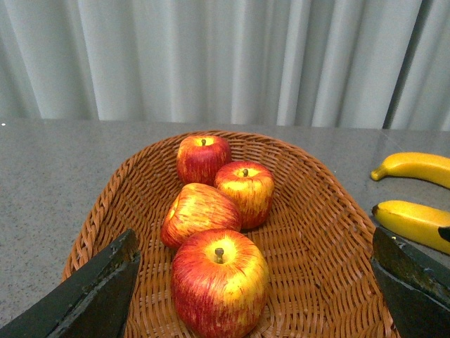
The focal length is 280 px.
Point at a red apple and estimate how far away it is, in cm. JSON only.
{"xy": [202, 155], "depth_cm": 32.4}
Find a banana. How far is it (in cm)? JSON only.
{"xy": [424, 224], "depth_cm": 30.2}
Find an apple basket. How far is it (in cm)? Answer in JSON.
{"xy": [313, 239], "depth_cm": 28.4}
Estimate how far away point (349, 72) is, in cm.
61.6
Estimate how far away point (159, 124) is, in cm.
63.3
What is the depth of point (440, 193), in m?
0.41
